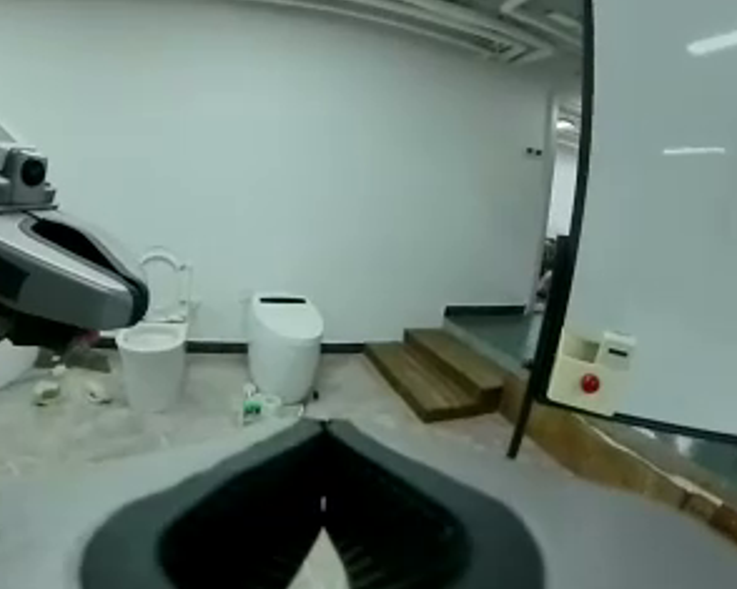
Measured in 3D, the distance from the spot at [570, 121] to the spot at [467, 23] is 1.64 m.
In this image, the depth of the spot at [663, 86] is roughly 0.53 m.
Of the pair the spot at [467, 23] and the spot at [552, 124], the one farther out is the spot at [552, 124].
The distance of the spot at [139, 146] from the spot at [552, 124] is about 3.43 m.
In this image, the depth of the spot at [570, 121] is roughly 3.25 m.
The z-distance from the camera to the spot at [444, 219] is 2.98 m.
The spot at [244, 78] and the spot at [444, 219] are 1.85 m apart.
The distance between the lens and the spot at [244, 78] is 2.16 m.
